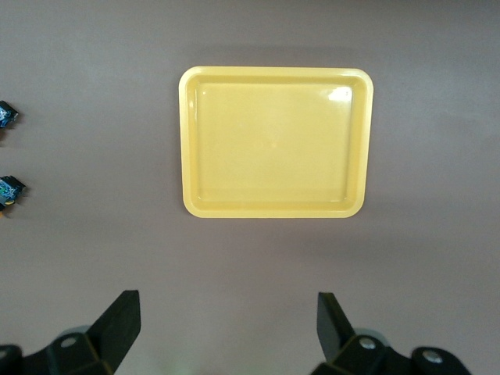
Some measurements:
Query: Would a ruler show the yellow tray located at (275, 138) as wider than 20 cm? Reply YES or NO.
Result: YES.
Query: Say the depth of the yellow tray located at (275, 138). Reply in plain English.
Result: Estimated at 55.4 cm.
